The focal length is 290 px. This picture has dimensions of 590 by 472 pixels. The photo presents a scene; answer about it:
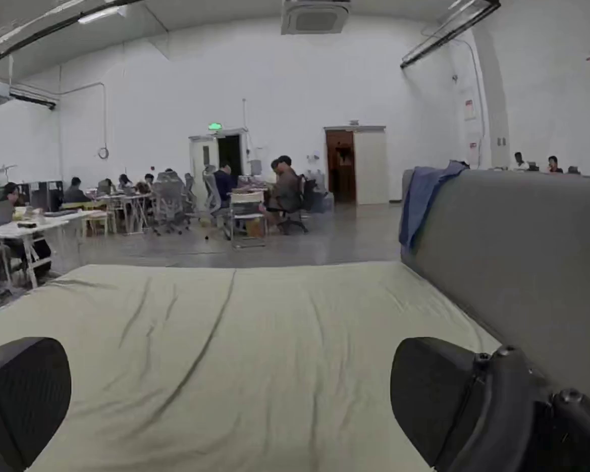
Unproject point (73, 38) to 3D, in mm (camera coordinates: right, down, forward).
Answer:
(-5694, -5356, 4788)

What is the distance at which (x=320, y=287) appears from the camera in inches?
51.57

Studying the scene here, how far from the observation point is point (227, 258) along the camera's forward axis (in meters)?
3.552

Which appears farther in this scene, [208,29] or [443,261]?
[208,29]

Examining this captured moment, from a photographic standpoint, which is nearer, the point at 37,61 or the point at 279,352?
the point at 279,352

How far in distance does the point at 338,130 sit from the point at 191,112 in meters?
3.943

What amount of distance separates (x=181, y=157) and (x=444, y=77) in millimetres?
7871

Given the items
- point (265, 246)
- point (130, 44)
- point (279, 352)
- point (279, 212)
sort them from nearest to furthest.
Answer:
1. point (279, 352)
2. point (265, 246)
3. point (279, 212)
4. point (130, 44)

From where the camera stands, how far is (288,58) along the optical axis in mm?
6614

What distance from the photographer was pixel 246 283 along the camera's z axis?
1.371 metres

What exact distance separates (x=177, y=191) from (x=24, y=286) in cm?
312.1

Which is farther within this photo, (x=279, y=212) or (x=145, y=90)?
(x=145, y=90)

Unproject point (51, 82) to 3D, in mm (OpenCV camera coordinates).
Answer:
(-7717, -4981, 5987)

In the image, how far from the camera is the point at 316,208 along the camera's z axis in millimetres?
6449

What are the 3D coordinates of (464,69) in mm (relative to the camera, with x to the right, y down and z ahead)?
(5015, -4316, 6350)

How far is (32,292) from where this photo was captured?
1.032m

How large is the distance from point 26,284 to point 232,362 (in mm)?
2949

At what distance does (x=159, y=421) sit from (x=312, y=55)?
8.037 meters

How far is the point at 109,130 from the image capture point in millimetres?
6618

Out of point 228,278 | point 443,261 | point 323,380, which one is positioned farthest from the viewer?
point 228,278

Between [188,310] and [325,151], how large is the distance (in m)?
6.751

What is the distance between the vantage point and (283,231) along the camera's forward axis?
16.272 ft

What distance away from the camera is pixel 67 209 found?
432.7cm
